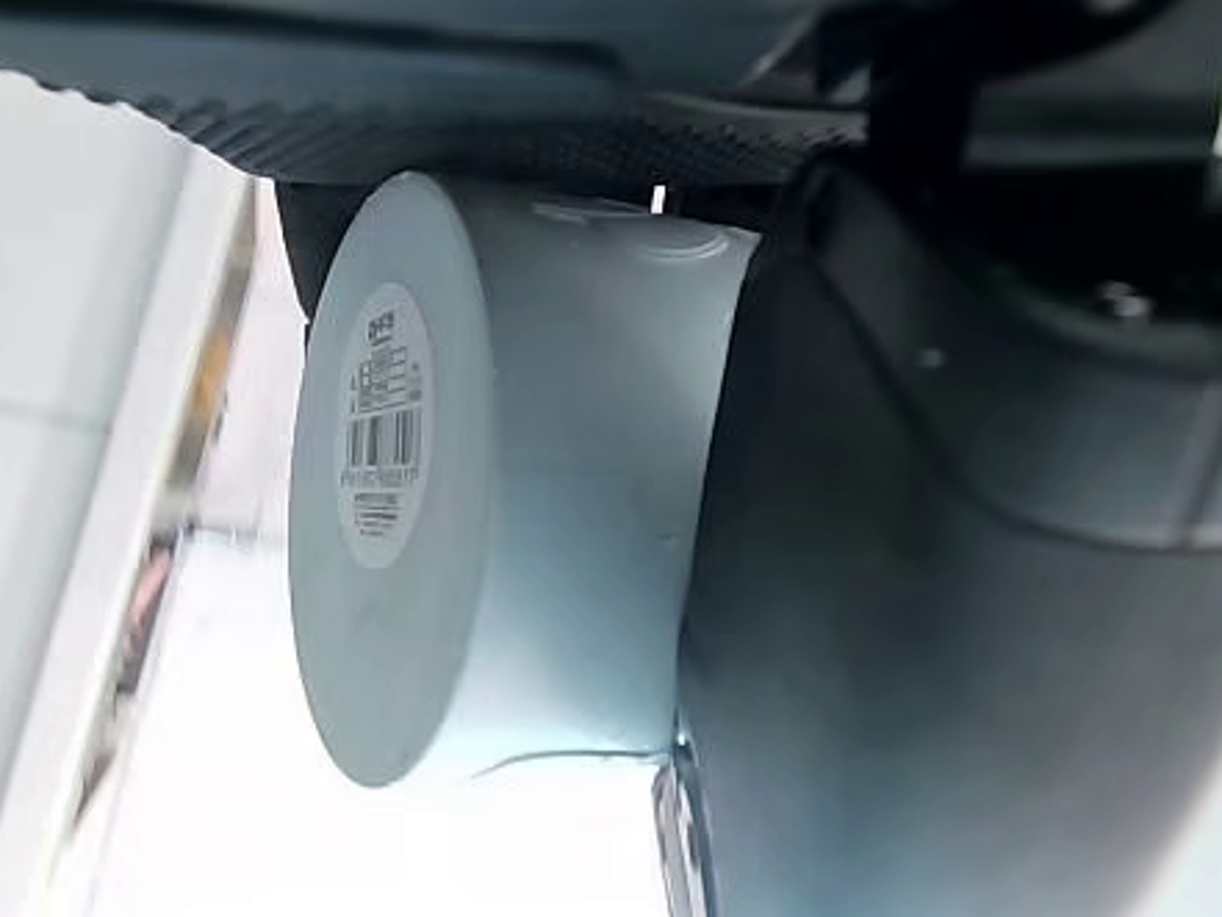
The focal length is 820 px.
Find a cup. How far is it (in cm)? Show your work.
Pixel: (580, 486)
Opposite edges: (446, 777), (549, 199)
Size in the image = sqrt((549 - 446)**2 + (777 - 199)**2) = 587 px
Physical size ~ 5.5 cm
Depth = focal length * physical size / size in the image = 820 * 5.5 / 587 = 7.7 cm
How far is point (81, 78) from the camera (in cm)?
6.2
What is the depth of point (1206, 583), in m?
0.04
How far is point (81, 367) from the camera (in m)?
0.72
